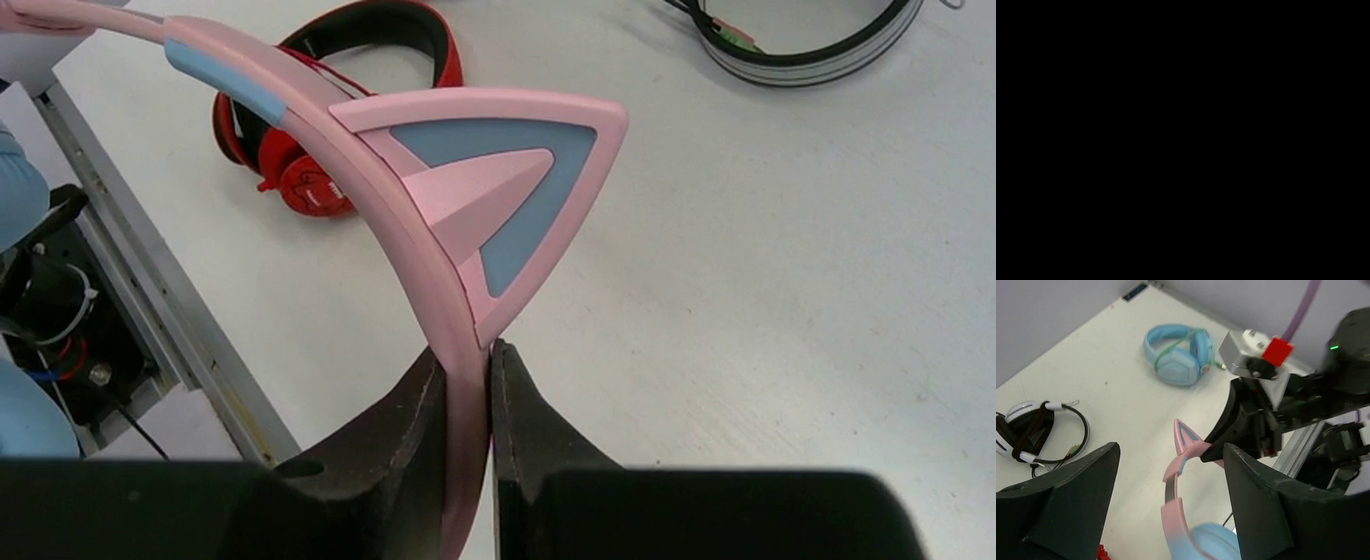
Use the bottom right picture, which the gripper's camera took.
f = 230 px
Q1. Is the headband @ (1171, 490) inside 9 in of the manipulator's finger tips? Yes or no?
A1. Yes.

